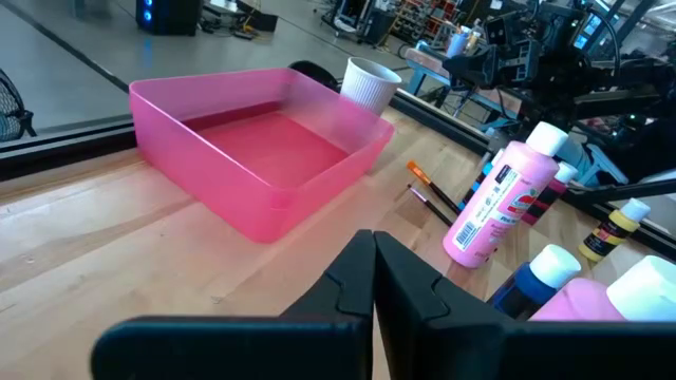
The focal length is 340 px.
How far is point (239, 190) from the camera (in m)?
0.269
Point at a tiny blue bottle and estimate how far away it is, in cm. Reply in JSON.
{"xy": [543, 274], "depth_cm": 25.5}
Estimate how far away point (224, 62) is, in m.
3.136
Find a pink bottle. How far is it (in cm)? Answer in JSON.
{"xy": [524, 170], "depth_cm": 31.1}
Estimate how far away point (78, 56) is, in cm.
226.5
